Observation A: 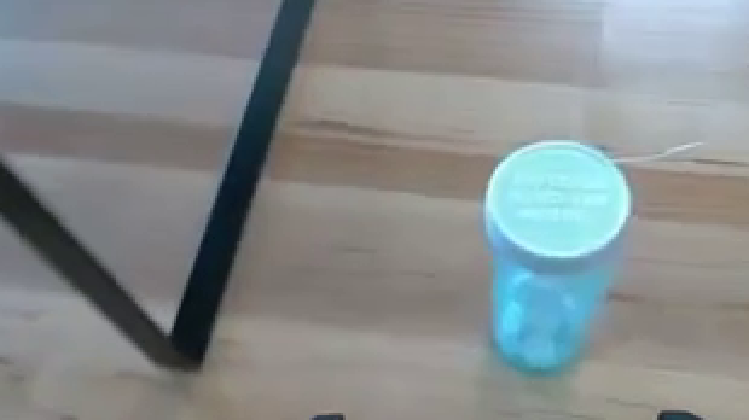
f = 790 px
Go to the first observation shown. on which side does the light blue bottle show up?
right
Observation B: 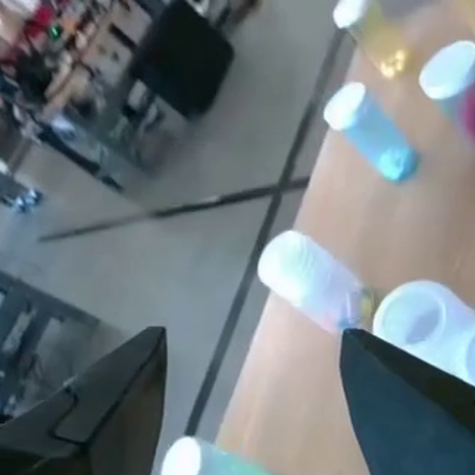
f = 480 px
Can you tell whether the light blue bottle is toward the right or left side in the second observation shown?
right
